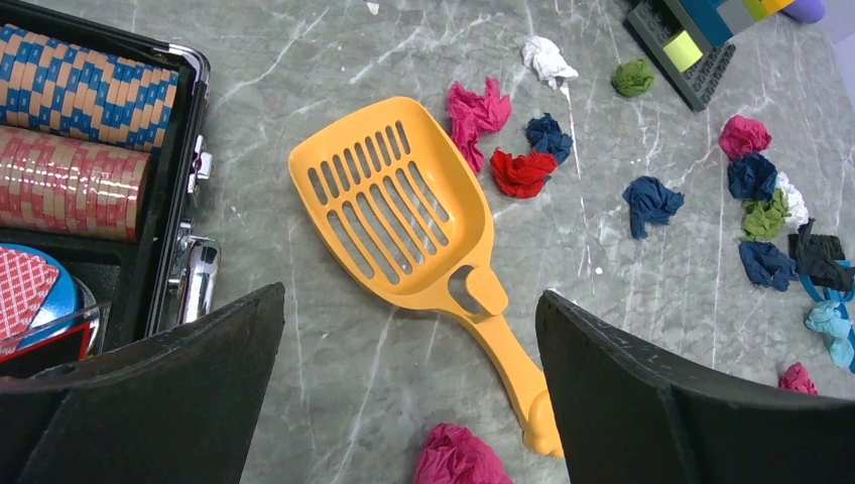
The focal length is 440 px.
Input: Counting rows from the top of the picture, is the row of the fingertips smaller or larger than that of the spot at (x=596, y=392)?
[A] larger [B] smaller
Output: B
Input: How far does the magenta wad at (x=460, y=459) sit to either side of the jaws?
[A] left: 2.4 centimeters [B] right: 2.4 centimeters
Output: B
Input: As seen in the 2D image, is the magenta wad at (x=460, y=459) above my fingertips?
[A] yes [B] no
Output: B
